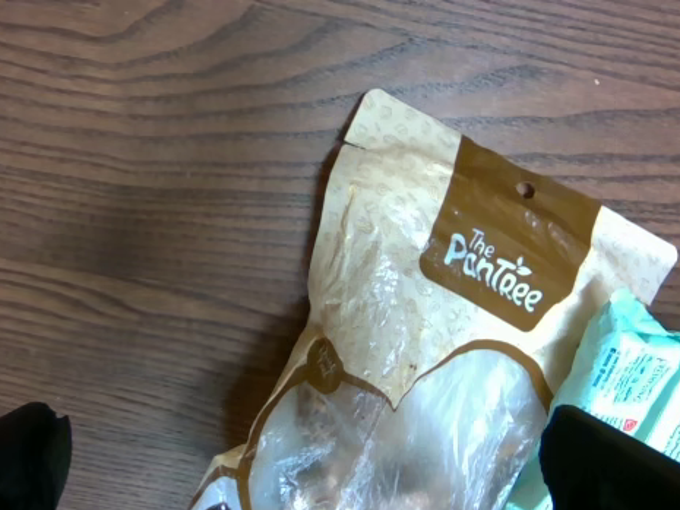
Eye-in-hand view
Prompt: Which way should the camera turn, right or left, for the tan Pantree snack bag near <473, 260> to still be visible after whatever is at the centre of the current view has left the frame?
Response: right

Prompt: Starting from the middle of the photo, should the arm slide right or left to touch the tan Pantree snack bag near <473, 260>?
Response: right

